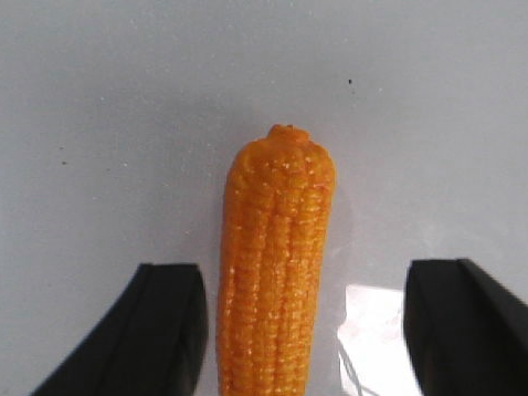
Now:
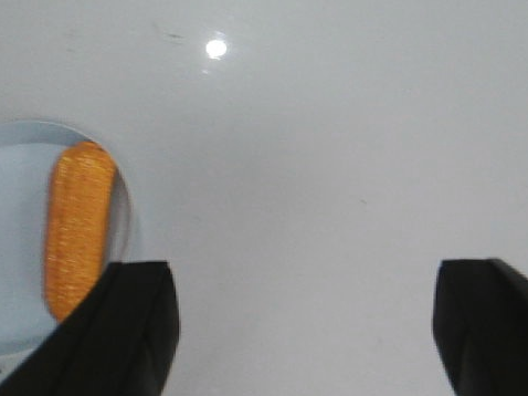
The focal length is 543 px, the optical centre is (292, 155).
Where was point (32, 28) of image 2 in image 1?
out of view
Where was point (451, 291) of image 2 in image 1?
on the gripper
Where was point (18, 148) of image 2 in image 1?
out of view
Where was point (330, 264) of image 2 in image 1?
hidden
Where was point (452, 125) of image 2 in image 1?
out of view
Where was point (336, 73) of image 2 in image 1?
out of view
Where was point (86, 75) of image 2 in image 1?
out of view
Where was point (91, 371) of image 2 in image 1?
on the gripper
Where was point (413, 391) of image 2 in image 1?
hidden
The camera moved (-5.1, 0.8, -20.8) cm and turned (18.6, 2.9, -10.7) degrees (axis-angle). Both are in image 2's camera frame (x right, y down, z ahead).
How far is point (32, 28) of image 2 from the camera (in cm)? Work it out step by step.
Same point in image 1: out of view, so can't triangulate
Depth ≈ 49.4 cm
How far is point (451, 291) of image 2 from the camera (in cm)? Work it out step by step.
Same point in image 1: it moves with the camera, so can't triangulate
Depth ≈ 10.2 cm
